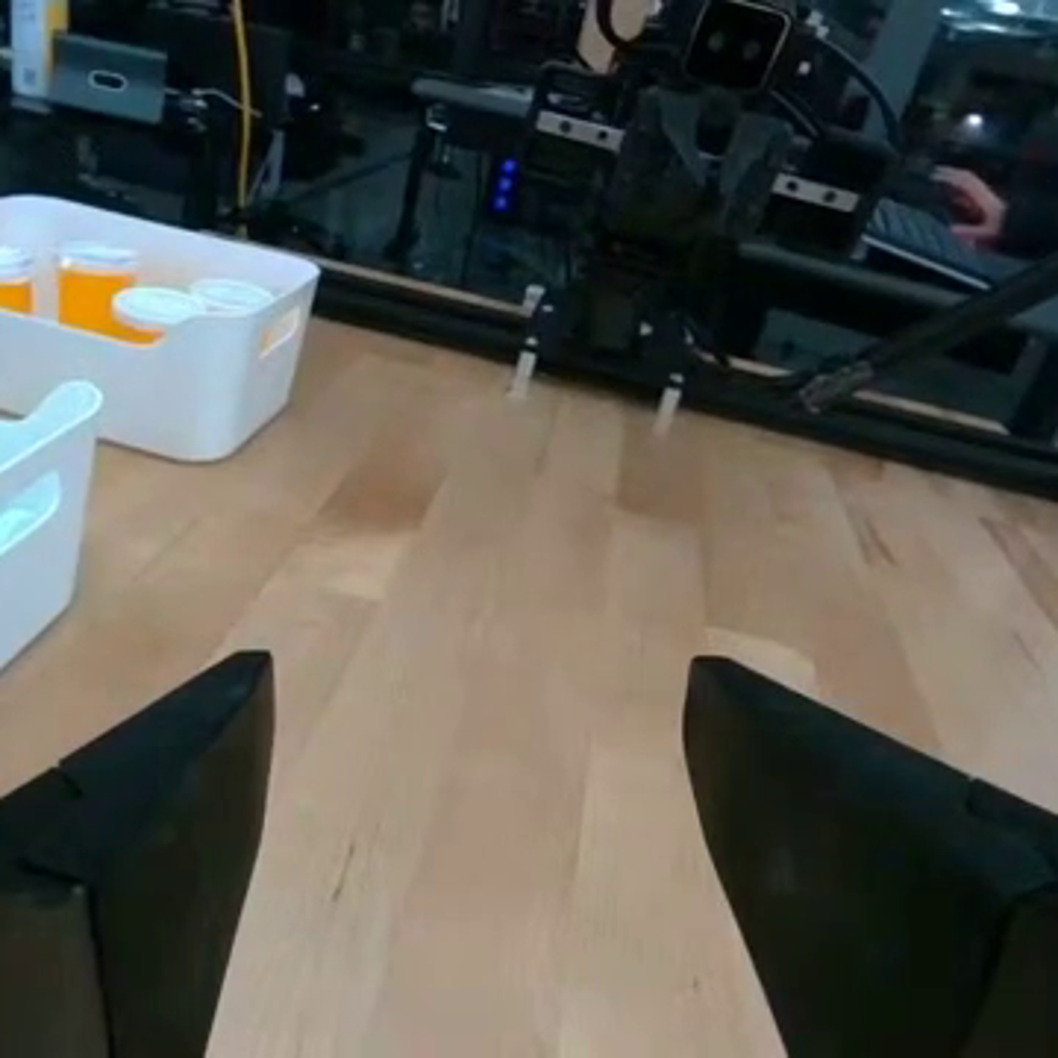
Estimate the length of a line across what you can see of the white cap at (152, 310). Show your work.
Real size ≈ 4.4 cm
Endpoints: (113, 310), (204, 310)
Size in the image = 204 - 113 = 91 px
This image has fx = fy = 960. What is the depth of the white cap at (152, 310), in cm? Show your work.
Depth = focal length × real size / size in the image = 960 × 4.4 / 91 = 46.4 cm
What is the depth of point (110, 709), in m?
0.32
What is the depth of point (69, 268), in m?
0.51
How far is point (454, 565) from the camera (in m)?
0.44
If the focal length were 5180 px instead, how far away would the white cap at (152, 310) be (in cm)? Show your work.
Depth = focal length × real size / size in the image = 5180 × 4.4 / 91 = 250.5 cm
